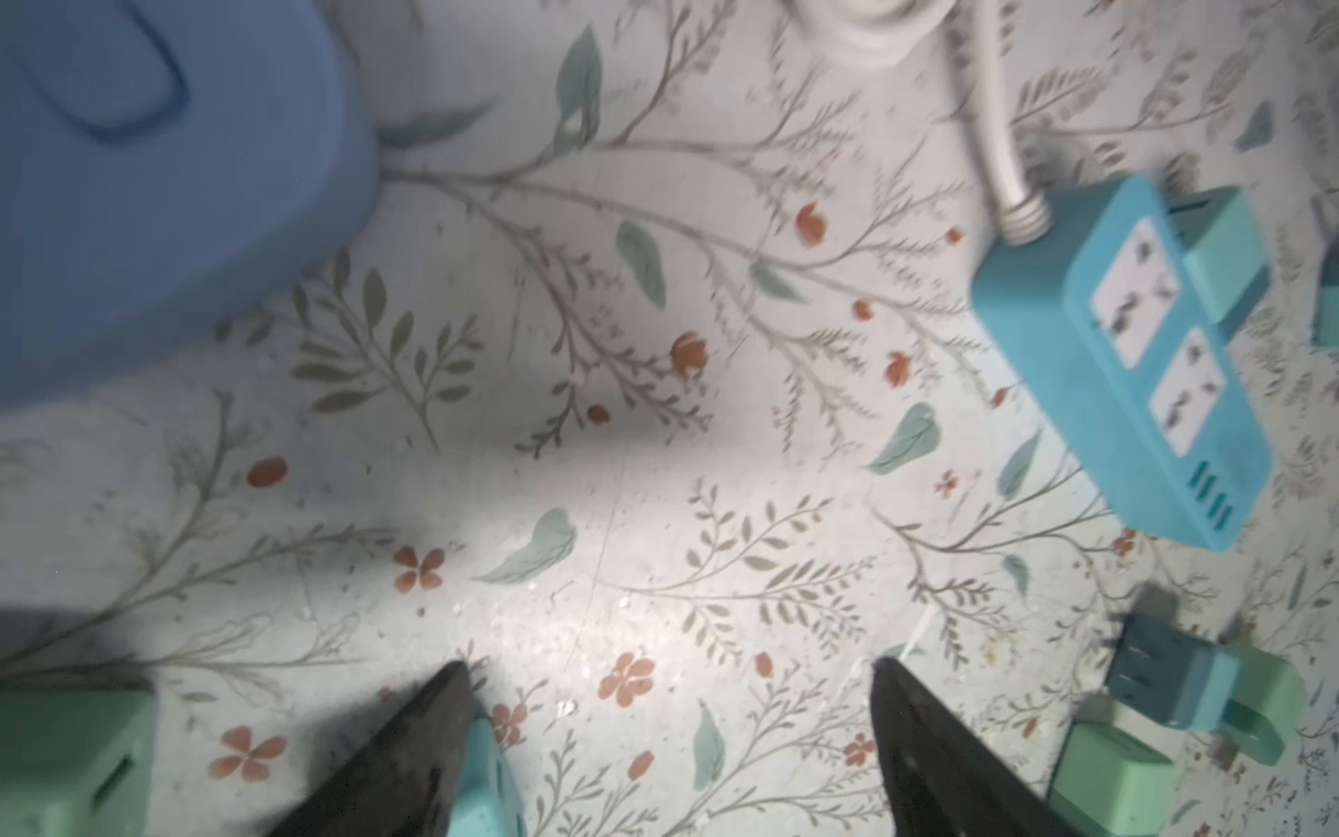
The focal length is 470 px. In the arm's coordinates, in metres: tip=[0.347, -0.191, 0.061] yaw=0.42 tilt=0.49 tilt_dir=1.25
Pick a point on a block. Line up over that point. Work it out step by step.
Block: pixel (1113, 782)
Spot straight below the gripper: (612, 587)
Offset right in the image ≈ 0.222 m
Offset up in the image ≈ -0.114 m
Image right, in the arm's axes = (cos(yaw), sin(yaw)) = (cos(0.42), sin(0.42)) = (0.913, 0.408)
Image up, in the arm's axes = (-sin(yaw), cos(yaw)) = (-0.408, 0.913)
Move = offset right × image right + offset up × image up = 0.222 × (0.913, 0.408) + (-0.114) × (-0.408, 0.913) = (0.249, -0.014) m
Target = tip + move = (0.347, -0.191) + (0.249, -0.014) = (0.596, -0.205) m
Distance to move = √(0.249² + (-0.014)²) = 0.249 m
Lined up to begin with (within 0.02 m)? 0.249 ≥ 0.02, so no
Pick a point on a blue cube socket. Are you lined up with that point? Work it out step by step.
Blue cube socket: pixel (1090, 306)
Spot straight below the gripper: (612, 587)
Offset right in the image ≈ 0.147 m
Offset up in the image ≈ 0.077 m
Image right, in the arm's axes = (cos(yaw), sin(yaw)) = (cos(0.42), sin(0.42)) = (0.913, 0.408)
Image up, in the arm's axes = (-sin(yaw), cos(yaw)) = (-0.408, 0.913)
Move = offset right × image right + offset up × image up = 0.147 × (0.913, 0.408) + 0.077 × (-0.408, 0.913) = (0.103, 0.130) m
Target = tip + move = (0.347, -0.191) + (0.103, 0.130) = (0.450, -0.061) m
Distance to move = √(0.103² + 0.130²) = 0.166 m
Lined up (within 0.02 m)? 0.166 ≥ 0.02, so no
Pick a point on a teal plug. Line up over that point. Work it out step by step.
Teal plug: pixel (1211, 216)
Spot straight below the gripper: (612, 587)
Offset right in the image ≈ 0.222 m
Offset up in the image ≈ 0.110 m
Image right, in the arm's axes = (cos(yaw), sin(yaw)) = (cos(0.42), sin(0.42)) = (0.913, 0.408)
Image up, in the arm's axes = (-sin(yaw), cos(yaw)) = (-0.408, 0.913)
Move = offset right × image right + offset up × image up = 0.222 × (0.913, 0.408) + 0.110 × (-0.408, 0.913) = (0.158, 0.191) m
Target = tip + move = (0.347, -0.191) + (0.158, 0.191) = (0.505, 0.000) m
Distance to move = √(0.158² + 0.191²) = 0.248 m
Lined up to begin with (within 0.02 m)? 0.248 ≥ 0.02, so no
